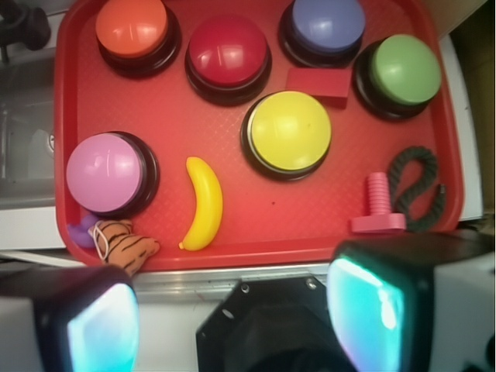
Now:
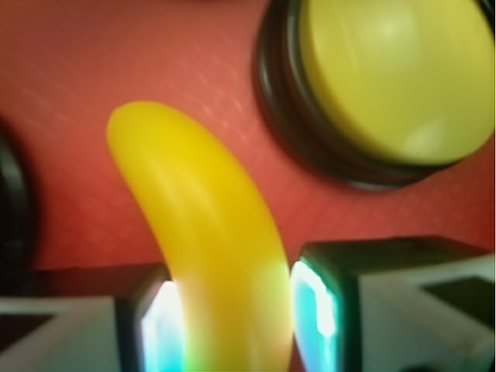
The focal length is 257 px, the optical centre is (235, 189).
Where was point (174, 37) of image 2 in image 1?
[213, 121]
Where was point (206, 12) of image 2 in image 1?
[225, 112]
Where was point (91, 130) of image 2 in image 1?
[181, 152]
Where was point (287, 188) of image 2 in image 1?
[250, 179]
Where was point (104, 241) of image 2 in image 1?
[180, 192]
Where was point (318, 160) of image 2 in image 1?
[259, 168]
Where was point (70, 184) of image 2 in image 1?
[171, 170]
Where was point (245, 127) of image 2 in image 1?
[236, 155]
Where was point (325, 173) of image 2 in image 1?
[262, 173]
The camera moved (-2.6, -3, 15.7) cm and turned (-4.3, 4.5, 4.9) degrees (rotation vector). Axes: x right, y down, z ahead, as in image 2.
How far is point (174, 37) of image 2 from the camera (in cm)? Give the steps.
Match in image 1: (213, 121)
Lens distortion: too large to triangulate
Depth by eye ≈ 9.0 cm
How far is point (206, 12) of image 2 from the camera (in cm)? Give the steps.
Match in image 1: (225, 112)
Lens distortion: too large to triangulate
Depth by eye ≈ 9.1 cm
